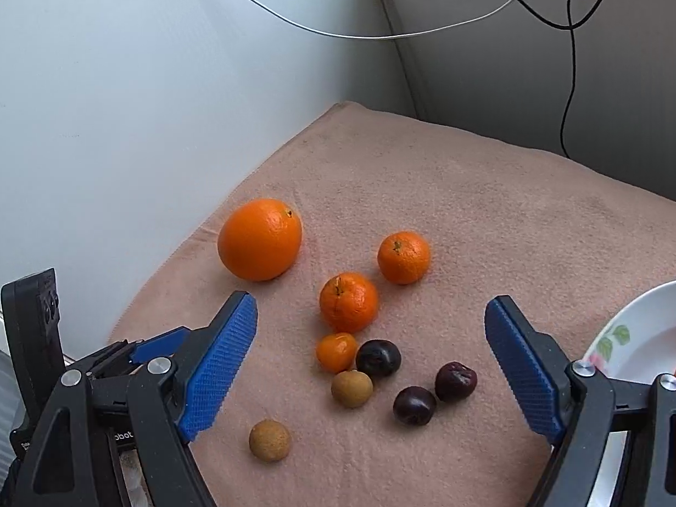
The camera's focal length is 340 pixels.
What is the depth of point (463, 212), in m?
0.261
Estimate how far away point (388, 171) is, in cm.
32.0
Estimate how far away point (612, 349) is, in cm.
13.5
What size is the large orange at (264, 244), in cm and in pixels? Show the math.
Physical size ≈ 6.6 cm
Opposite edges: (233, 212), (289, 269)
Size in the image = √((289 − 233)² + (269 − 212)²) = 80 px
